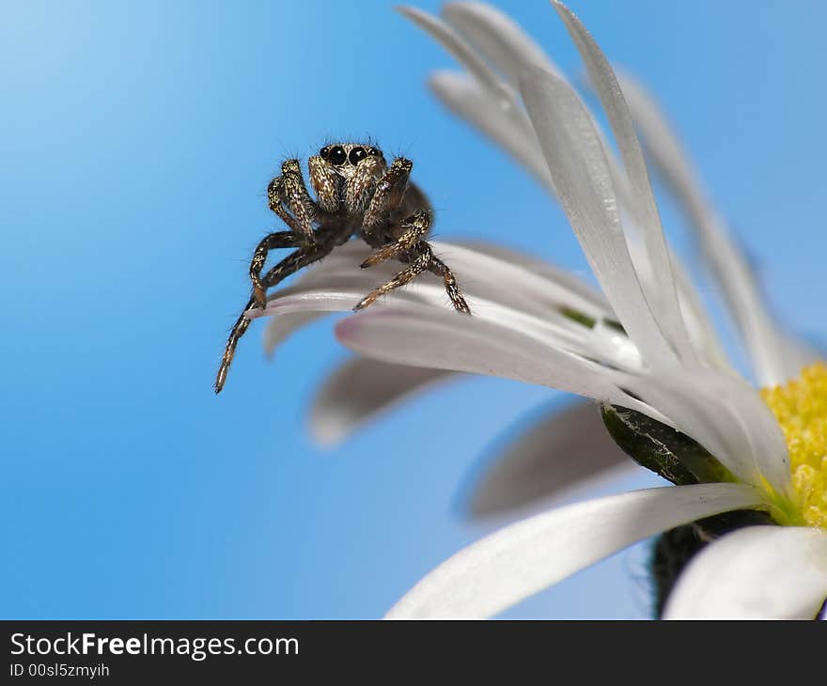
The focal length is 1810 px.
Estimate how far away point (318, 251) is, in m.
0.052
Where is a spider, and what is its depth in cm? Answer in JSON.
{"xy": [343, 220], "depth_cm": 5.2}
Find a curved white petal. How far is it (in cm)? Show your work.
Location: (487, 297)
Edges: (250, 311), (633, 345)
Size in pixels = sqrt((633 - 250)^2 + (345 - 311)^2) = 385 px
Physical size: about 1.2 cm
Depth = focal length * physical size / size in pixels = 1810 * 1.2 / 385 = 5.6 cm
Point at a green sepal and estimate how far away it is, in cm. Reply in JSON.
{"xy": [663, 447], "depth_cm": 4.6}
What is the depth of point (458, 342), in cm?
4.1
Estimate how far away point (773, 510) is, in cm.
4.7
